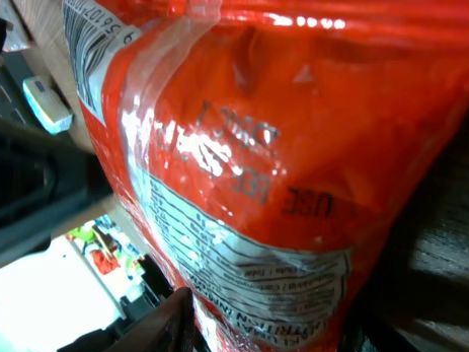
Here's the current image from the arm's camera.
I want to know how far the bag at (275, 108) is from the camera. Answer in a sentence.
The bag at (275, 108) sits 5.0 centimetres from the camera.
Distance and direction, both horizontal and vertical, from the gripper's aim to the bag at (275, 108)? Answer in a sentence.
To face the bag at (275, 108) head-on, the hand should translate 0.2 centimetres to the right and 6.0 centimetres up.
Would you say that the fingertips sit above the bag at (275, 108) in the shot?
No.
